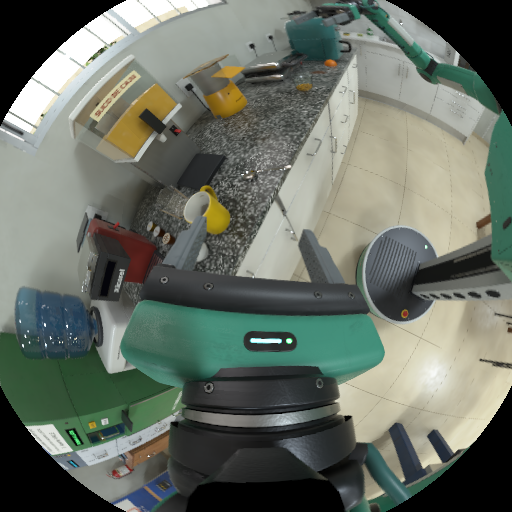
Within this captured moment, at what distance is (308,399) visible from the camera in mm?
34

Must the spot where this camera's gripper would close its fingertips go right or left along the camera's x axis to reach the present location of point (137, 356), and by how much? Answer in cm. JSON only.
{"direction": "left", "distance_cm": 3.8}

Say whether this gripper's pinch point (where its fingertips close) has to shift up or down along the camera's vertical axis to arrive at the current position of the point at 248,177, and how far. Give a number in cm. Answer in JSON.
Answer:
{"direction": "up", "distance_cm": 19.2}

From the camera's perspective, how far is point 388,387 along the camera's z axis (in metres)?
0.749

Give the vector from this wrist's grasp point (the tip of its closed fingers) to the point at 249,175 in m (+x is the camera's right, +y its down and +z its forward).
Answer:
(-0.017, -0.199, 0.280)

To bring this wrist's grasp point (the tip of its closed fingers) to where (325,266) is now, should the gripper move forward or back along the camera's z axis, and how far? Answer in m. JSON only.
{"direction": "back", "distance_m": 0.045}

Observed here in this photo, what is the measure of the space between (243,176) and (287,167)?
124mm

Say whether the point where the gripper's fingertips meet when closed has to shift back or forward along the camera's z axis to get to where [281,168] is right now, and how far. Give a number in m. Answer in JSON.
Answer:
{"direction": "forward", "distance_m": 0.247}

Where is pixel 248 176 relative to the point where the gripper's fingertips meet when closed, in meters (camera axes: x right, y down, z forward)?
(-0.020, -0.196, 0.280)

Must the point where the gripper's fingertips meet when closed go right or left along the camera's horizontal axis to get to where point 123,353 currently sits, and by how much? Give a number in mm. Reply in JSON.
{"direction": "left", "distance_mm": 45}

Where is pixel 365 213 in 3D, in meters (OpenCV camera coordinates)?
(0.827, -0.321, 1.099)

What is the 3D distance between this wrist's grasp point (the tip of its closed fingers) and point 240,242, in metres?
0.251

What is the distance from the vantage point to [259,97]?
537 millimetres

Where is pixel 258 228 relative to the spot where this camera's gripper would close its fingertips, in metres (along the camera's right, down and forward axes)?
(0.007, -0.044, 0.263)

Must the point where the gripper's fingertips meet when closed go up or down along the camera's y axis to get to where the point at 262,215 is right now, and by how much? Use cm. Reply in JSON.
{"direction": "up", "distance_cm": 7.5}

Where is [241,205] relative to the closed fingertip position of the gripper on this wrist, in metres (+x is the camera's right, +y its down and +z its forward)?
(-0.036, -0.107, 0.270)

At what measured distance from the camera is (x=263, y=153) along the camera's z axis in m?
0.447

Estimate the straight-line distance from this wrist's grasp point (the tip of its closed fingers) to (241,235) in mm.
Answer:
255
